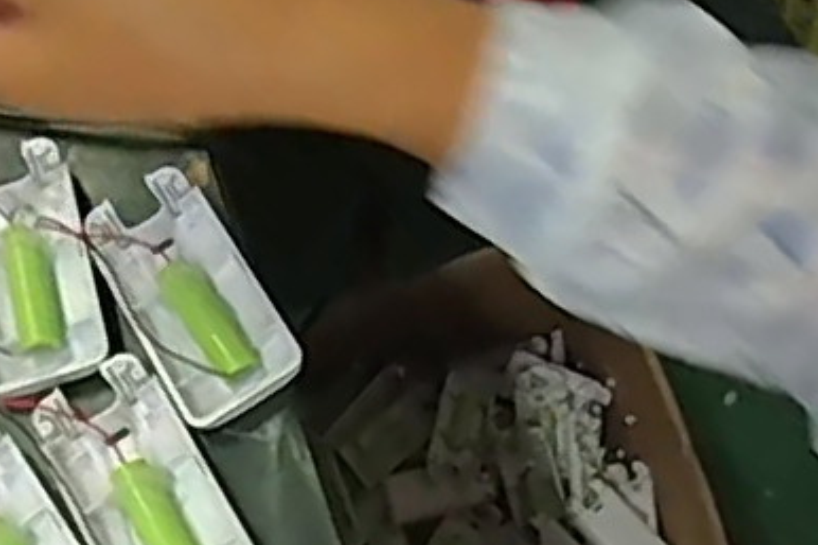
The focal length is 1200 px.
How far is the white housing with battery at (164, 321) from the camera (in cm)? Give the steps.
Opposite edges: (106, 200), (238, 417)
Actual size ≈ 9.1 cm
Apparent size = √((238 - 106)² + (417 - 200)²) = 254 px
Depth = focal length × actual size / apparent size = 1200 × 9.1 / 254 = 43.0 cm
